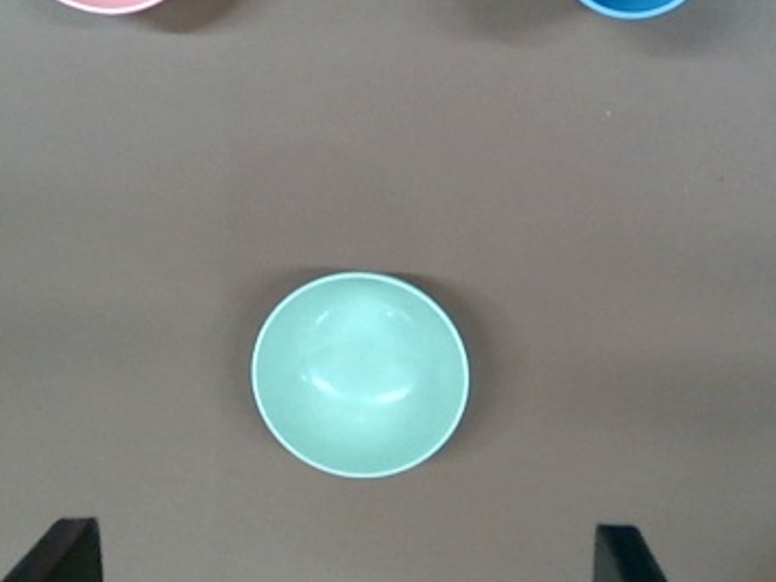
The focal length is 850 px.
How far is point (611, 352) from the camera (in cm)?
57.1
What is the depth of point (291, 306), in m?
0.554
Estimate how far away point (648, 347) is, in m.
0.569
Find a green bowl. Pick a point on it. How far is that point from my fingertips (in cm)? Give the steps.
Where the fingertips would meet: pixel (355, 543), depth ≈ 16.4 cm
Green bowl: pixel (358, 365), depth ≈ 57.6 cm
Ahead = object depth - fingertip depth = 57.6 - 16.4 = 41.2 cm
Right of the fingertips ≈ -2.5 cm
Down from the fingertips ≈ 2.8 cm
Straight-line distance = √(ahead² + right² + down²) = √(41.2² + (-2.5)² + 2.8²) = 41.4 cm
